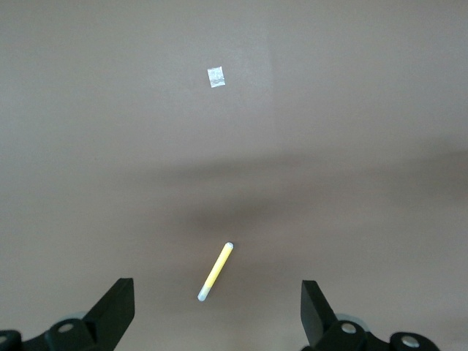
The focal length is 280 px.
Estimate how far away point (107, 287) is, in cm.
55.3
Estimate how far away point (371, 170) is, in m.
0.507
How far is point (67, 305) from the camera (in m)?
0.562
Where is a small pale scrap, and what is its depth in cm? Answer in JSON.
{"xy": [215, 73], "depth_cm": 46.3}
